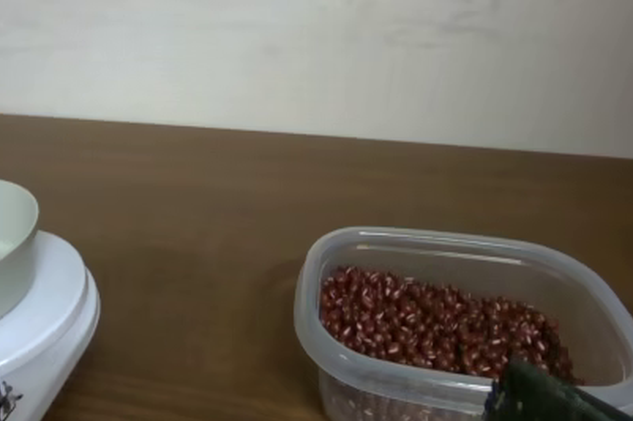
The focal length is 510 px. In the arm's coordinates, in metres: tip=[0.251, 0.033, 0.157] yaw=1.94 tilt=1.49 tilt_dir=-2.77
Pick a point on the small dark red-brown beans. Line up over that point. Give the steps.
Small dark red-brown beans: pixel (430, 319)
Spot straight below the gripper: below the image
Error right in the image ~ 0.095 m
Error up in the image ~ 0.142 m
Image right, in the arm's axes = (cos(yaw), sin(yaw)) = (cos(1.94), sin(1.94)) = (-0.361, 0.933)
Image up, in the arm's axes = (-sin(yaw), cos(yaw)) = (-0.933, -0.361)
Move = error right * image right + error up * image up = 0.095 * (-0.361, 0.933) + 0.142 * (-0.933, -0.361) = (-0.167, 0.037) m
New position = tip + move = (0.251, 0.033) + (-0.167, 0.037) = (0.084, 0.070) m
Length of the move = sqrt((-0.167)**2 + 0.037**2) = 0.171 m
Lined up before moving (within 0.02 m)? 0.171 >= 0.02, so no
